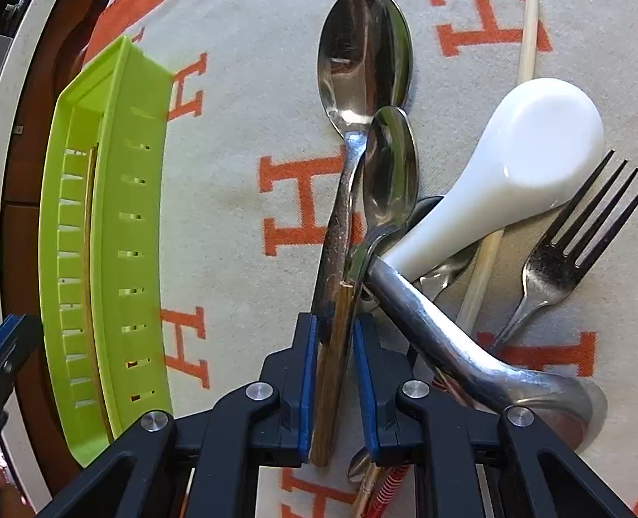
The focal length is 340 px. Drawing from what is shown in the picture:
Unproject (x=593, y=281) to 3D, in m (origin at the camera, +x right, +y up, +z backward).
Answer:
(0.092, -0.009, -0.088)

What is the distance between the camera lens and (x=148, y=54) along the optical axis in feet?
0.663

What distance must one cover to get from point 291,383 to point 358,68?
0.344 feet

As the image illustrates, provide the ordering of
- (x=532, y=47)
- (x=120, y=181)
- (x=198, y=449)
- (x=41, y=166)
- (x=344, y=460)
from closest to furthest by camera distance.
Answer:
(x=198, y=449) < (x=532, y=47) < (x=344, y=460) < (x=120, y=181) < (x=41, y=166)

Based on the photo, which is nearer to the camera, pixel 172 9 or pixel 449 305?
pixel 449 305

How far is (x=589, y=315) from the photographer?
0.089m

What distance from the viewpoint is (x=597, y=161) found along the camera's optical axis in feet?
0.269

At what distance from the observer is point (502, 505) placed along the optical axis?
2.03 inches

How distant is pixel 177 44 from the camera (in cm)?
18.5

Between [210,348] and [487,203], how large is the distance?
14.4cm

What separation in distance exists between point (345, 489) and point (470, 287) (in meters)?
0.109

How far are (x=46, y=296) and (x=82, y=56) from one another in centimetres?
38.5

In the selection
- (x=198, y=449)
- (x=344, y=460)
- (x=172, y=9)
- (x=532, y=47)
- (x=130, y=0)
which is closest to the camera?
(x=198, y=449)

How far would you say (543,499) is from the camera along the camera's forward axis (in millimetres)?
41

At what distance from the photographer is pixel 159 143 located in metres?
0.181

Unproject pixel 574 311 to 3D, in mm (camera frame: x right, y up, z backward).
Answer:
(86, -19, -92)

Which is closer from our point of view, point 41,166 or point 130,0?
point 130,0

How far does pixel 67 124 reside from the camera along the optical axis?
0.206m

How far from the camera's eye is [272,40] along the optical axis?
0.147 meters

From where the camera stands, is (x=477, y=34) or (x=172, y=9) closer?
(x=477, y=34)

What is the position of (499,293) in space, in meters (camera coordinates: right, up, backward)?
(0.061, -0.012, -0.104)

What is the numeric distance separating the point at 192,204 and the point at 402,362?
133 millimetres

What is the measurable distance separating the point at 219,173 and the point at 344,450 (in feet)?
0.466
